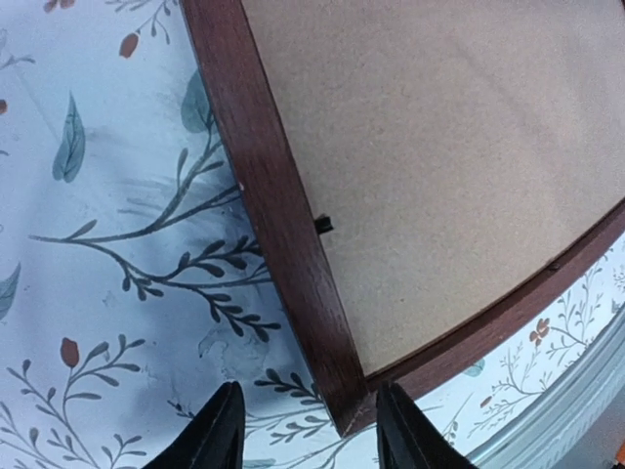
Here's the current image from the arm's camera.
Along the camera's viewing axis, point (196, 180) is 3.6 inches out.
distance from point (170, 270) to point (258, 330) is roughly 1.3 inches
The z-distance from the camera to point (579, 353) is 6.8 inches.
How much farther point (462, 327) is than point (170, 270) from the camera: 1.0 inches.
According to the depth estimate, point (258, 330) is 4.1 inches from the camera.
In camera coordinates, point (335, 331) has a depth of 3.7 inches.
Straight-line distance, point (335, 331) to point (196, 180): 2.4 inches.
